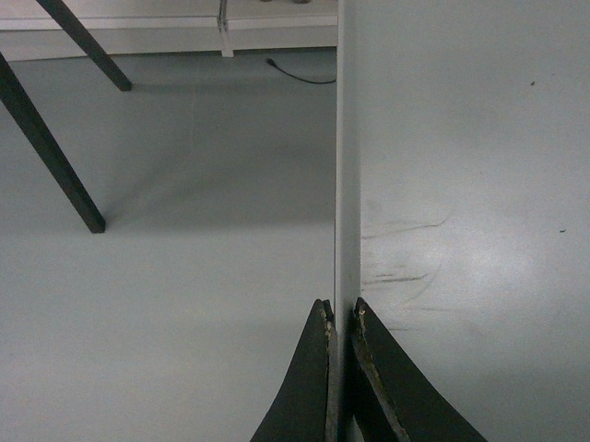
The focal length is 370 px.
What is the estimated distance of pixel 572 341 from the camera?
105 millimetres

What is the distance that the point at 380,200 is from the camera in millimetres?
119

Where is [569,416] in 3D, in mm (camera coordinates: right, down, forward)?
(70, 50, 100)

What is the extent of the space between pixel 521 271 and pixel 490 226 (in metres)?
0.016

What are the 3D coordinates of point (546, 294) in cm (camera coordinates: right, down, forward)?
(7.0, 1.9, 10.9)

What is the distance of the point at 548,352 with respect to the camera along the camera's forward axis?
0.336 feet

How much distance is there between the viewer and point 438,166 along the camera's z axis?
0.123 meters

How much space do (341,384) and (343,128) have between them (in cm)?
6.2

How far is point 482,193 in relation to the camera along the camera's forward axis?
0.393 ft

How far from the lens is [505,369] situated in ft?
0.325

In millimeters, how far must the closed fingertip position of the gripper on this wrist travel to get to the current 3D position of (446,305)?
32

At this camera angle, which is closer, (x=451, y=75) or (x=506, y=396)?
(x=506, y=396)

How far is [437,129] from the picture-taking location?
0.128 meters

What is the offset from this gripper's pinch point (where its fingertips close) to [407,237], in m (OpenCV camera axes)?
(0.022, -0.020, 0.013)

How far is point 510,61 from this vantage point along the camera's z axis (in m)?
0.137

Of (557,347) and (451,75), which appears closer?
(557,347)

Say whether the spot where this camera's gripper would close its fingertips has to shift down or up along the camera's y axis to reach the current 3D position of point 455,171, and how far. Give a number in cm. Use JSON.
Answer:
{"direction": "up", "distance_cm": 4.1}

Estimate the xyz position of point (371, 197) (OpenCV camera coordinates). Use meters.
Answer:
(0.021, -0.010, 0.120)

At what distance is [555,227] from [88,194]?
1.184 m

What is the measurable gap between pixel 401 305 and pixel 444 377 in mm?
21

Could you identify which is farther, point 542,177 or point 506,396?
point 542,177

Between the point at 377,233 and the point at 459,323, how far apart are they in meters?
0.034

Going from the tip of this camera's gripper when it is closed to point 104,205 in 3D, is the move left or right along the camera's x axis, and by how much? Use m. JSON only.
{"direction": "left", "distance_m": 0.575}

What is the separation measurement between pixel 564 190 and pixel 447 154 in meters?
0.038

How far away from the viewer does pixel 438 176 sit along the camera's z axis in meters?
0.122
